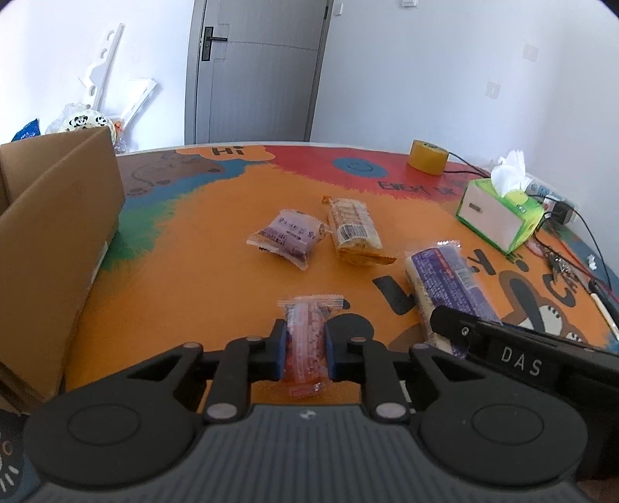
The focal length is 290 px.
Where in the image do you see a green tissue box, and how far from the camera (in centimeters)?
[499,213], 29.7 centimeters

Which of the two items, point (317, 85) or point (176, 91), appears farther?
point (317, 85)

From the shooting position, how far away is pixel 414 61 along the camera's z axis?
2.989ft

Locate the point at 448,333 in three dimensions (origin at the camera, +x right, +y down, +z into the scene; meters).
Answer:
(0.079, 0.042, 0.143)

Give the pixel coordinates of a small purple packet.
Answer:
(288,236)

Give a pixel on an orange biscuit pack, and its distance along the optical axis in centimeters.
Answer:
(354,230), 23.5 centimeters

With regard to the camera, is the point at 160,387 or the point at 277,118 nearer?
the point at 160,387

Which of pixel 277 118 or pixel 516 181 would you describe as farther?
pixel 277 118

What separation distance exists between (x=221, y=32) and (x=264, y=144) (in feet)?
4.75

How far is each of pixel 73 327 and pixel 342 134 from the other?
1.63 metres

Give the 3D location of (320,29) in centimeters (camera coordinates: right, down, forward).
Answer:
(9.1, -150.5, 145.0)

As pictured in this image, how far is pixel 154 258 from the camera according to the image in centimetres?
21.2

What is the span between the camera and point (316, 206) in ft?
1.05

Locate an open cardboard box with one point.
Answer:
[58,232]

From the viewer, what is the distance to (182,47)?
123.4 cm

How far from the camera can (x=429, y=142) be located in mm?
959

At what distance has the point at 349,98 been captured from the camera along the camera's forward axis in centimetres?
139.7

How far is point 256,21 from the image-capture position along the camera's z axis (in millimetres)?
1293

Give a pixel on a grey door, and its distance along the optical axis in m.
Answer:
[255,70], 1.509 m

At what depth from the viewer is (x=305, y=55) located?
5.074ft

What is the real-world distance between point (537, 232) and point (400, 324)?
419 mm

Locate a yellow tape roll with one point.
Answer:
(427,157)

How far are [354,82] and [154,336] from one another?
157.0 cm
